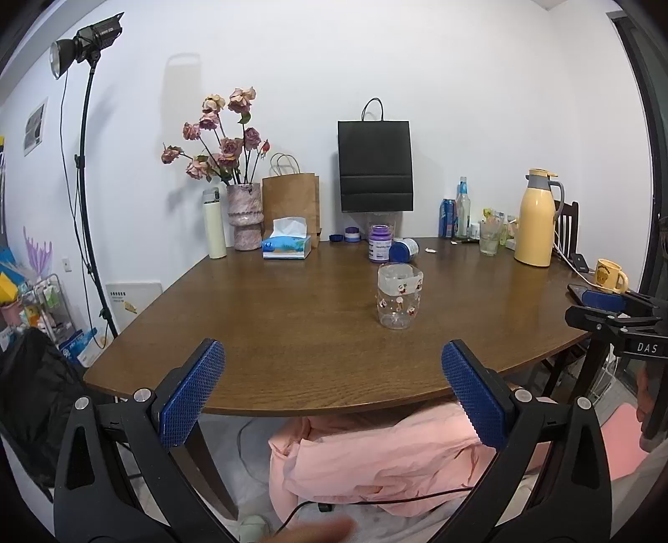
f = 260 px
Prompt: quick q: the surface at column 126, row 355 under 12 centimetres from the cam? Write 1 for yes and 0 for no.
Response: 0

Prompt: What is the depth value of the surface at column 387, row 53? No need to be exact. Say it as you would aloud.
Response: Seventy-five centimetres

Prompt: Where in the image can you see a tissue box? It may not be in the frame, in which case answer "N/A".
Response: column 287, row 247

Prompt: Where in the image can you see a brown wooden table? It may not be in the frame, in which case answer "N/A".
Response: column 272, row 318

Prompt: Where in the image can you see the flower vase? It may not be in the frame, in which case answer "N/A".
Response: column 244, row 217

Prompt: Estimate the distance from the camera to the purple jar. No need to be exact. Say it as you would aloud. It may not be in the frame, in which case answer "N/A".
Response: Sixty-nine centimetres

